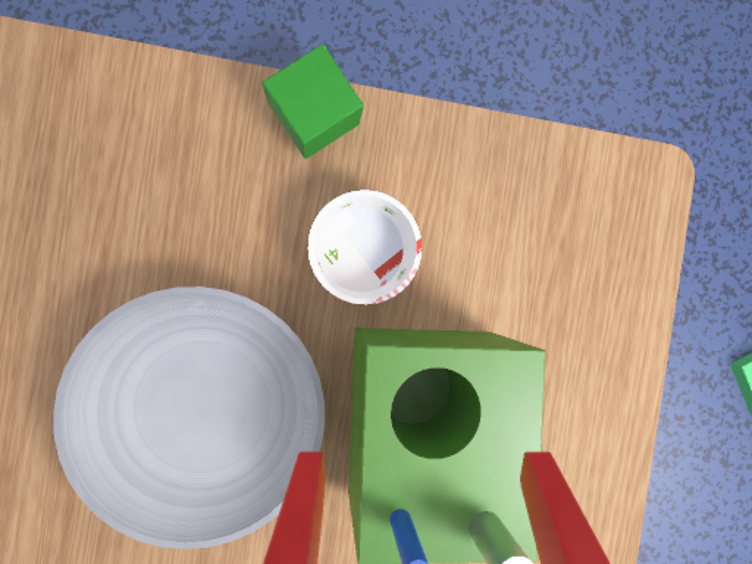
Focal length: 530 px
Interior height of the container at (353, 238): 2.3 centimeters
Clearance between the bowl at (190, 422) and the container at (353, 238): 2.3 centimeters
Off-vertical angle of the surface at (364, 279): 90 degrees
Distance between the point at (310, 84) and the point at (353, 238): 7.2 centimeters
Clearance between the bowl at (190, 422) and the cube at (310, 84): 7.0 centimeters
